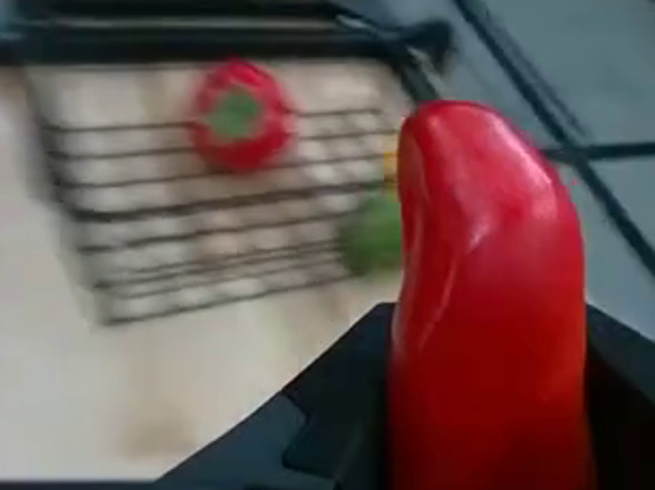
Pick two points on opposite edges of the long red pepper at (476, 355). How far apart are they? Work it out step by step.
Real size ≈ 2.3 cm
Opposite edges: (389, 358), (588, 353)
Size in pixels = √((588 - 389)² + (358 - 353)²) = 199 px
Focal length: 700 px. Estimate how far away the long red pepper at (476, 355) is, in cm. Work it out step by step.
Distance = focal length × real size / size in pixels = 700 × 2.3 / 199 = 8.1 cm
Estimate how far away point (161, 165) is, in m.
0.449
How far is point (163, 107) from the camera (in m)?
0.486
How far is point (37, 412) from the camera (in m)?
0.326
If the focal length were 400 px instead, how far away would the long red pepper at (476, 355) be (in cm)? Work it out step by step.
Distance = focal length × real size / size in pixels = 400 × 2.3 / 199 = 4.6 cm
